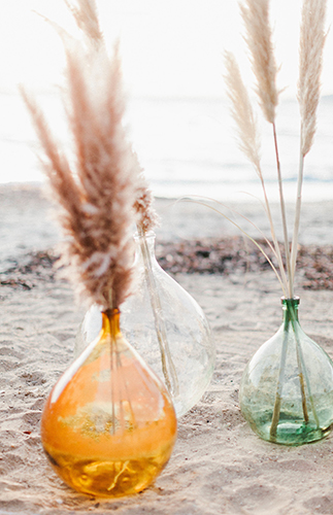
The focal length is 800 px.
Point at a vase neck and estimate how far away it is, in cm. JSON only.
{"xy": [144, 245], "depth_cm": 226.6}
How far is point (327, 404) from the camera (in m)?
2.230
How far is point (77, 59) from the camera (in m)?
1.655
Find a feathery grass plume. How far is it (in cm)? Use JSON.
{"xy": [94, 178], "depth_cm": 171.7}
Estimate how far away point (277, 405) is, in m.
2.226
